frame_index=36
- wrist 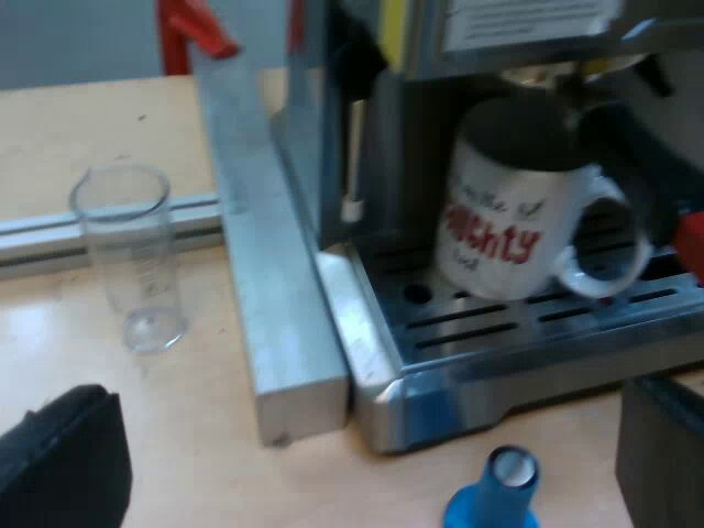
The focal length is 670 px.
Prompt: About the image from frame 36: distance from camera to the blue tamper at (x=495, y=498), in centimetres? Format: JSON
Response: {"value_cm": 31.7}

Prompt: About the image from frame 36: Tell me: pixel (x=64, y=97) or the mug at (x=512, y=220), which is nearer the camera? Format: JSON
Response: {"value": "mug at (x=512, y=220)"}

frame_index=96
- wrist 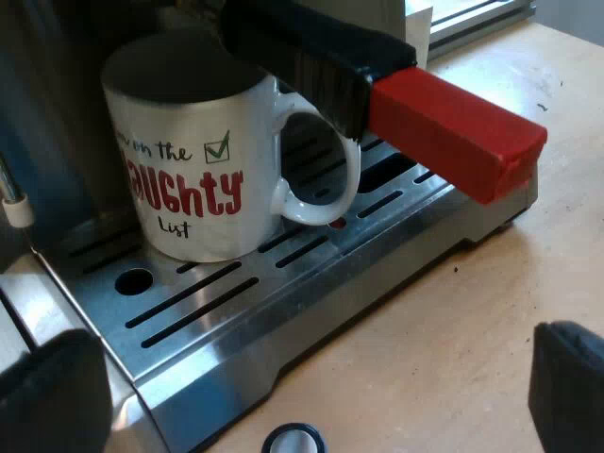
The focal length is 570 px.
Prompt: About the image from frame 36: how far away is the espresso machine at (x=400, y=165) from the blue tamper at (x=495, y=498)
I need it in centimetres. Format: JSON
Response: {"value_cm": 20.1}

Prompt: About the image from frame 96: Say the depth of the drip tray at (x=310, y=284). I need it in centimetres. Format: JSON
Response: {"value_cm": 29.8}

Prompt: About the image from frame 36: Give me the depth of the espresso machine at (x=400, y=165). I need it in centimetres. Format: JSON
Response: {"value_cm": 40.9}

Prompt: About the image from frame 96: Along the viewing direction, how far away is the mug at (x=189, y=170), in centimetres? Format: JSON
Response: {"value_cm": 26.2}

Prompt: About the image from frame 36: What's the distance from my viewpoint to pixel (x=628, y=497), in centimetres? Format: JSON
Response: {"value_cm": 11.4}

